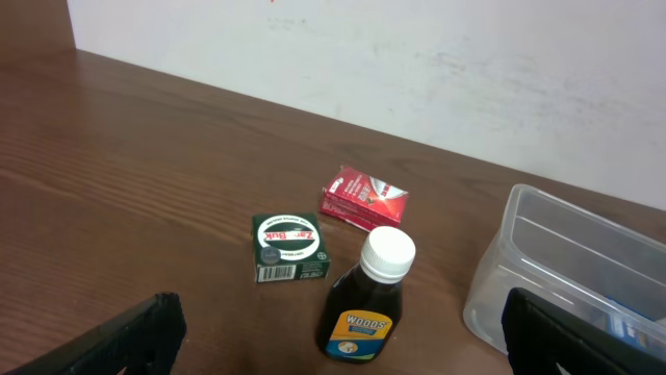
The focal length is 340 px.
Prompt: Order pixel x=55, y=308 and pixel x=561, y=80 by distance to the camera: which is closest?
Response: Pixel x=55, y=308

Prompt: Order pixel x=413, y=55 and pixel x=538, y=255 by distance to the camera: which is closest?
Response: Pixel x=538, y=255

Prompt: Order pixel x=393, y=265 and pixel x=88, y=59 by distance to the camera: which is closest?
Response: Pixel x=393, y=265

Prompt: From the camera, how far is pixel x=304, y=63 in mm?
Response: 550 millimeters

